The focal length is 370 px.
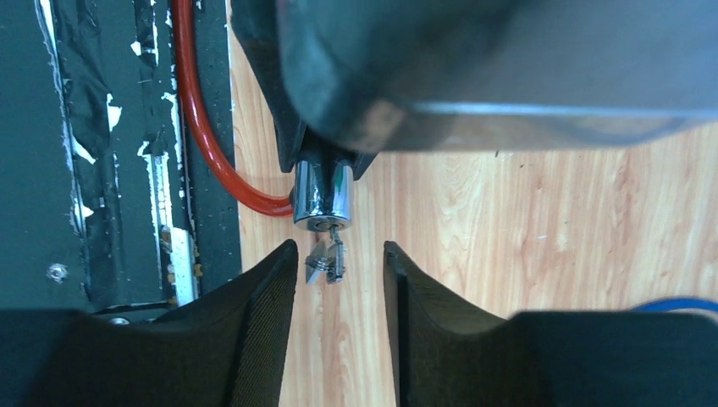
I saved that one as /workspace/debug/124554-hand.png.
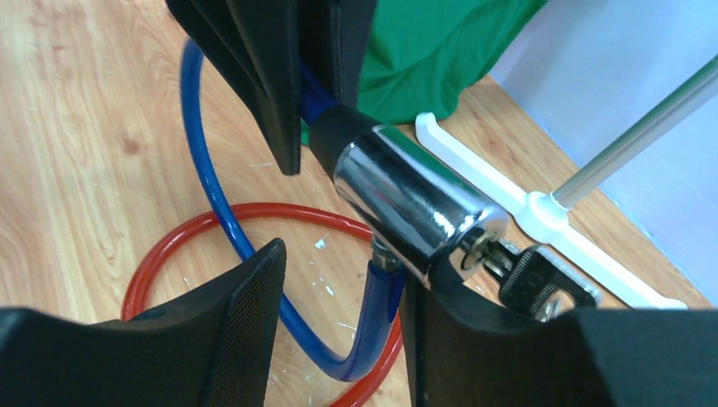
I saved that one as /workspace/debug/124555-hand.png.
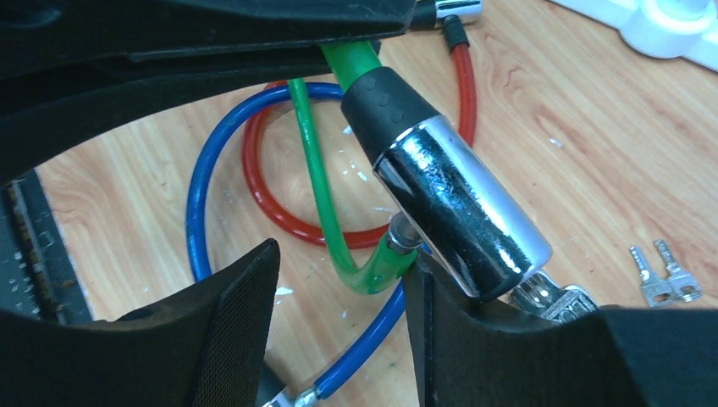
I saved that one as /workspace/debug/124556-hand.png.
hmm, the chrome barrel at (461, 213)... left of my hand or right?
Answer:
right
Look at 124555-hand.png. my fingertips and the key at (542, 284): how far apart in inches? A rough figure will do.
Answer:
3 inches
